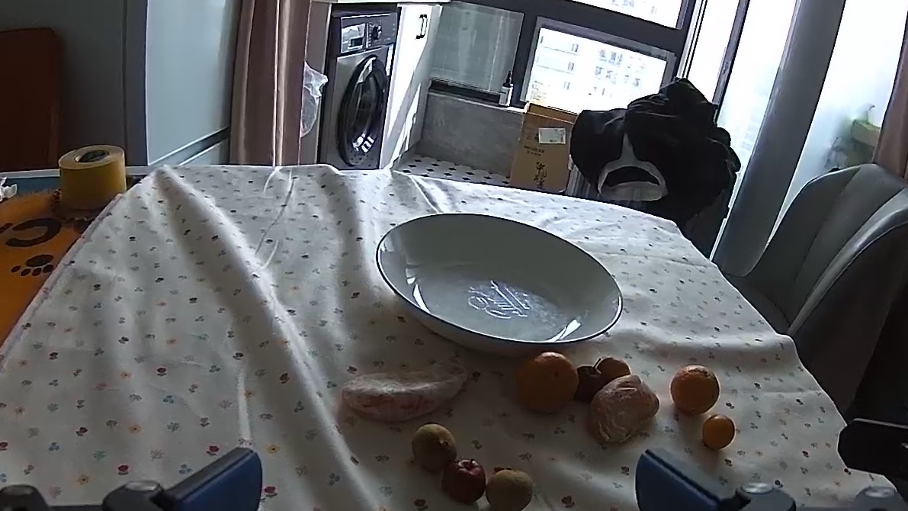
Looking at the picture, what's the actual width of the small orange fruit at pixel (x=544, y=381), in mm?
I'd estimate 44 mm.
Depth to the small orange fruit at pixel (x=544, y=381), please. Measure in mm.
The small orange fruit at pixel (x=544, y=381) sits about 367 mm away.
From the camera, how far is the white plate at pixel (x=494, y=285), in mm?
It's roughly 502 mm from the lens.
